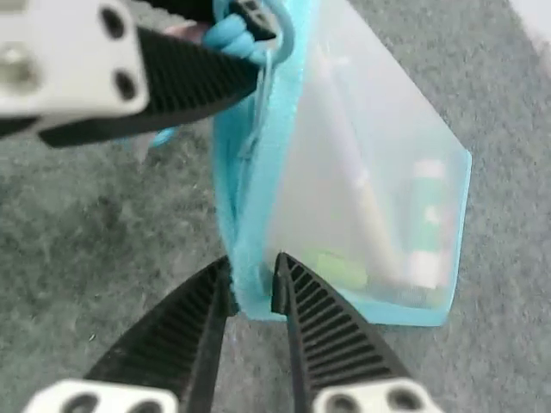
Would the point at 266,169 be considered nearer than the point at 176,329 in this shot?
No

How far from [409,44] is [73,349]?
0.303 m

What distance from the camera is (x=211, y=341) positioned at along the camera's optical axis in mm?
97

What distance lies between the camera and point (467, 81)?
321 millimetres

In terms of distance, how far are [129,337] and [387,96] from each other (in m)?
0.255

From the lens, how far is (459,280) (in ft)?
0.894

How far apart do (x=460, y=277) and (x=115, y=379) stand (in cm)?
25.2

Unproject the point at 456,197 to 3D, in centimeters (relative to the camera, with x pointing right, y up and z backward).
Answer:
(13.0, 0.7, -29.2)

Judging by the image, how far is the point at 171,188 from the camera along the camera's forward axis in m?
0.213

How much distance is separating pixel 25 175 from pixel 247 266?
13.3 centimetres

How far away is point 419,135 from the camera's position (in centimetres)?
29.4

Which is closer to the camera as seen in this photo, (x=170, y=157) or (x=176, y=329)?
(x=176, y=329)

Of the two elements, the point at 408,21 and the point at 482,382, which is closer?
the point at 482,382

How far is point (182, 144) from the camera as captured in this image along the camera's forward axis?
0.221m

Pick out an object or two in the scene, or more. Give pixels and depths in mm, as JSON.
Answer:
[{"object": "pouch", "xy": [361, 172], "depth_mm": 256}]

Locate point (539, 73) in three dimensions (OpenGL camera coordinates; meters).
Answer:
(0.235, 0.122, -0.356)

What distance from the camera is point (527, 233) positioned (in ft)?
1.011

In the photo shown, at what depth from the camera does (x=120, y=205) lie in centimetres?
20.3
